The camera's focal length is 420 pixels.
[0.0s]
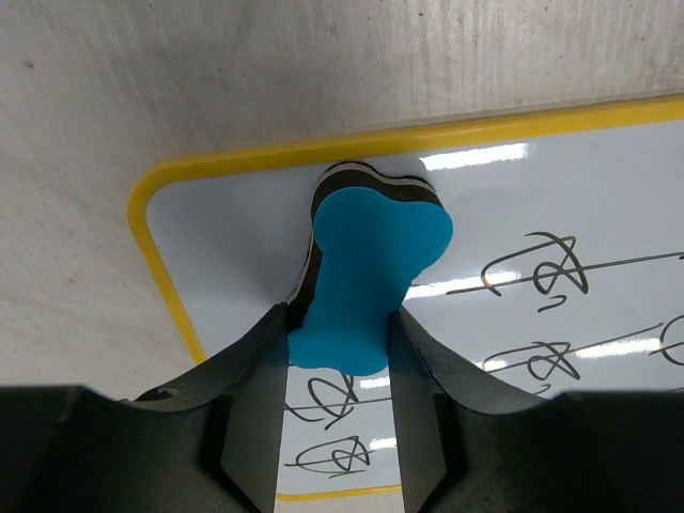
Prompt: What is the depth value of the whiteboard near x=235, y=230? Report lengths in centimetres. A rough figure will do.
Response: 14 centimeters

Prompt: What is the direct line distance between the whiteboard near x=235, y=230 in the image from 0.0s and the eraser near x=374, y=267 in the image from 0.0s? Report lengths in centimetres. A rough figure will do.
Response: 5 centimeters

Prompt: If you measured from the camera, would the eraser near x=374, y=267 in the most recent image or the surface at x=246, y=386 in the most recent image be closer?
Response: The surface at x=246, y=386 in the most recent image

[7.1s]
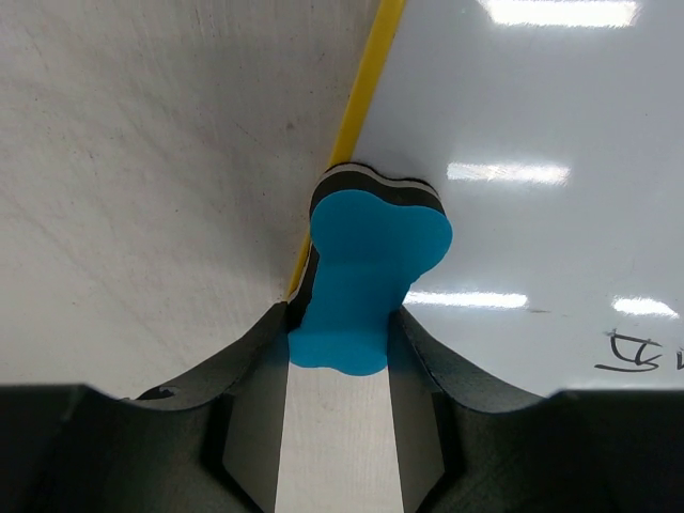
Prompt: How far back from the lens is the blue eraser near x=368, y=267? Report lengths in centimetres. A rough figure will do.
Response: 12 centimeters

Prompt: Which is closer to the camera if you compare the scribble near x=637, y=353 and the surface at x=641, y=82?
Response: The surface at x=641, y=82

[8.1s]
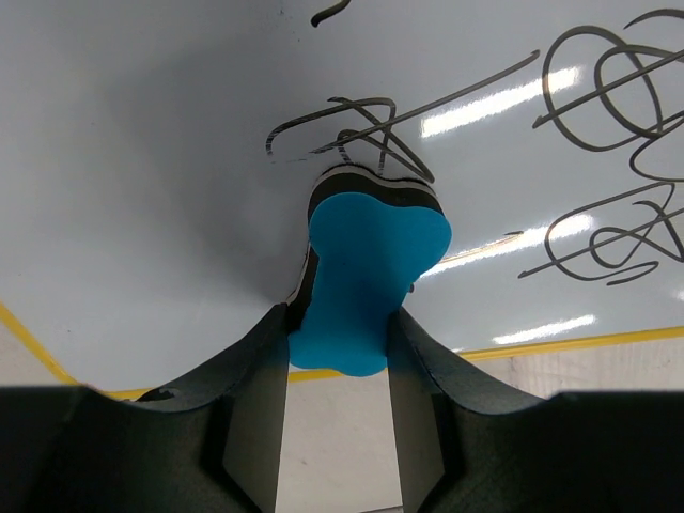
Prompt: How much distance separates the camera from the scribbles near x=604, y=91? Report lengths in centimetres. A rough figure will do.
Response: 11 centimeters

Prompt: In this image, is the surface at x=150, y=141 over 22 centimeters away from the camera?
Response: No

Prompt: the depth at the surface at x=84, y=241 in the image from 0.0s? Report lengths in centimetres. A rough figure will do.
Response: 14 centimeters

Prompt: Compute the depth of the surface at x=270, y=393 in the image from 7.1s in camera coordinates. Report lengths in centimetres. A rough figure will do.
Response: 10 centimeters

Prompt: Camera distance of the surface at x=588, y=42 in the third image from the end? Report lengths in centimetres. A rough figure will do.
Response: 11 centimeters

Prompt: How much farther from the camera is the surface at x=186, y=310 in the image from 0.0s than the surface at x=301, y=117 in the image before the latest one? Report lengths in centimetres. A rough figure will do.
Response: 4 centimeters

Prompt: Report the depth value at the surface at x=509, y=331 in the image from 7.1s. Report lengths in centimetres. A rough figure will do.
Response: 17 centimeters

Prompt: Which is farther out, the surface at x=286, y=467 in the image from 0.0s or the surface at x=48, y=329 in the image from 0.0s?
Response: The surface at x=286, y=467 in the image from 0.0s

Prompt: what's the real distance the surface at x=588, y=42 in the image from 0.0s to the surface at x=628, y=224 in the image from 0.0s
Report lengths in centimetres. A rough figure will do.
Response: 7 centimeters

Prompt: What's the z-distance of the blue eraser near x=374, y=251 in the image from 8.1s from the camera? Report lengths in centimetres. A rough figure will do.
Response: 12 centimeters

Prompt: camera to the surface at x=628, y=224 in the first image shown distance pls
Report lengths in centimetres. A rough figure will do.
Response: 15 centimeters

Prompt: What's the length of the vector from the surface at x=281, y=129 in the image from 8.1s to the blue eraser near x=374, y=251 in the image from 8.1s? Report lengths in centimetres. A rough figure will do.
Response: 4 centimeters

